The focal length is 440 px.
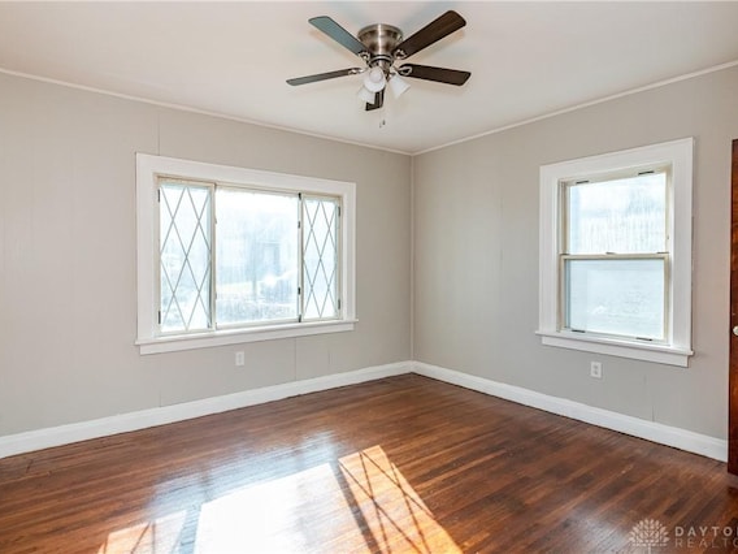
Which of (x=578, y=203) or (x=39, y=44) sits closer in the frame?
(x=39, y=44)

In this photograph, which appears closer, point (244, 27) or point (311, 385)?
point (244, 27)

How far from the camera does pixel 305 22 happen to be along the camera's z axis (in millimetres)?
2426

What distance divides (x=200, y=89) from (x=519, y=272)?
124 inches

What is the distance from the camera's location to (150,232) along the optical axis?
349cm

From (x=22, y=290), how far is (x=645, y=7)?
4139 mm

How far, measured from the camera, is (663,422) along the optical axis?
129 inches

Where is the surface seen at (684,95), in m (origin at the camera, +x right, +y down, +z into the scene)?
(2.20, -1.27, 3.15)

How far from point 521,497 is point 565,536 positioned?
1.17ft

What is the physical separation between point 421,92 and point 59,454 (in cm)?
367

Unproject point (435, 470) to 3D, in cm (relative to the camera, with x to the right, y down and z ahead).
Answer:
(43, 123, 284)

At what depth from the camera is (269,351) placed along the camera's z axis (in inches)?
166

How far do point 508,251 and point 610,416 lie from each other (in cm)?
164

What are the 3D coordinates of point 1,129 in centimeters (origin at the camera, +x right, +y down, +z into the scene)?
(-247, -99, 293)

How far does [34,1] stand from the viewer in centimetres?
219

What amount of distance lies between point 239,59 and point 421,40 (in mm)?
1250

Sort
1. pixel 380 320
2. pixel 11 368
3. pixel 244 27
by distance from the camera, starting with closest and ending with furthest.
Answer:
pixel 244 27
pixel 11 368
pixel 380 320

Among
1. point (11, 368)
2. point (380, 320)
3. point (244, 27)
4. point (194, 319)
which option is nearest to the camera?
point (244, 27)

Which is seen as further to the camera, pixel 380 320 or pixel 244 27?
pixel 380 320

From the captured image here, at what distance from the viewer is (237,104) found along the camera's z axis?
3.61 m

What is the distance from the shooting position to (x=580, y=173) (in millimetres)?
3746

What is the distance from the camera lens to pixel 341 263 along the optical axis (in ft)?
15.6

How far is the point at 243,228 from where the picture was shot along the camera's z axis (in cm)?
408
